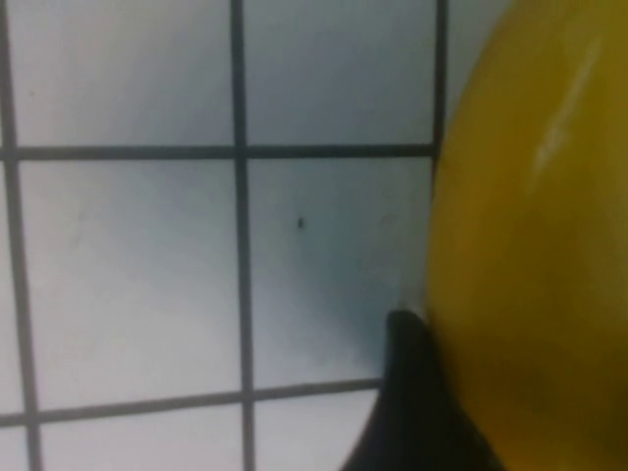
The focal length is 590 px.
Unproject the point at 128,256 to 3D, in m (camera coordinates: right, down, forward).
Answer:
(-0.035, 0.002, 0.115)

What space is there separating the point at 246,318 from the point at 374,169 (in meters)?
0.040

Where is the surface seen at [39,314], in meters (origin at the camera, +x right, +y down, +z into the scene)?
(-0.051, 0.013, 0.113)

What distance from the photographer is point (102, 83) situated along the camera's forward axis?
111 mm

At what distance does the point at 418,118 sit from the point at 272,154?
0.032 m

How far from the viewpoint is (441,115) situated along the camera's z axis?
0.125 meters

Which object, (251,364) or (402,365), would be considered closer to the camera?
(402,365)

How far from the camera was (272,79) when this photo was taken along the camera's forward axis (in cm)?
11.7

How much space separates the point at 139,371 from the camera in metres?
0.118

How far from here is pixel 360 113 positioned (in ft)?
0.397

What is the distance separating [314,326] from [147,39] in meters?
0.065

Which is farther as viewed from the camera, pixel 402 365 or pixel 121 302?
pixel 121 302

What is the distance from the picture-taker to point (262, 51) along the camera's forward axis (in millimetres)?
115

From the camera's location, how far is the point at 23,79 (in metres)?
0.109

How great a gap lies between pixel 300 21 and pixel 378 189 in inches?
1.44

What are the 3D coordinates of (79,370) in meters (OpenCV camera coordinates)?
(-0.045, 0.024, 0.116)

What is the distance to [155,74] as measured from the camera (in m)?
0.113

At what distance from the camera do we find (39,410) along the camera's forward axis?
11.5cm

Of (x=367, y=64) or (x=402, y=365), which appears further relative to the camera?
(x=367, y=64)
